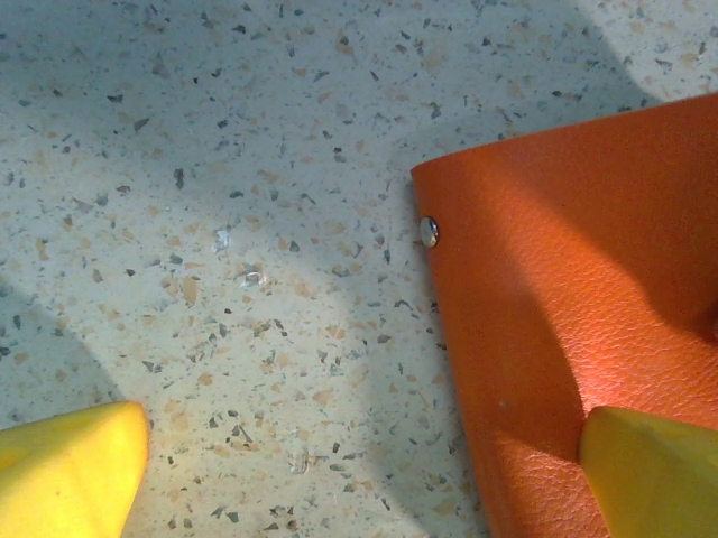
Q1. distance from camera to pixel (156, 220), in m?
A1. 0.095 m.

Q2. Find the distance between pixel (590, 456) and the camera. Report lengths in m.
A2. 0.093 m.

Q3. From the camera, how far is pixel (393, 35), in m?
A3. 0.099 m.

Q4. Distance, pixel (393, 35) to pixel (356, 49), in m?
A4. 0.009 m.

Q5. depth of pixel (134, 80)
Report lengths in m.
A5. 0.095 m.

